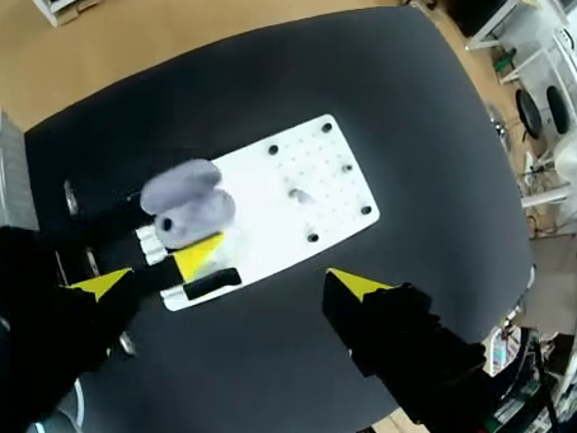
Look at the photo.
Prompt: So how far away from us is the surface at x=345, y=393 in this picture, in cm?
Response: 33.9

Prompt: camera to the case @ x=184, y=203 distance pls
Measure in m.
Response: 0.145

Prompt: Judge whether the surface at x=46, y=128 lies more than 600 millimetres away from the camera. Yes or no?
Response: No.

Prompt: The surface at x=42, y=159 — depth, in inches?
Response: 11.1

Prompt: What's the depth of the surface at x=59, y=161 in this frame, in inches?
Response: 11.4

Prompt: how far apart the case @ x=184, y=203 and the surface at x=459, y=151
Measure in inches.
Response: 17.9

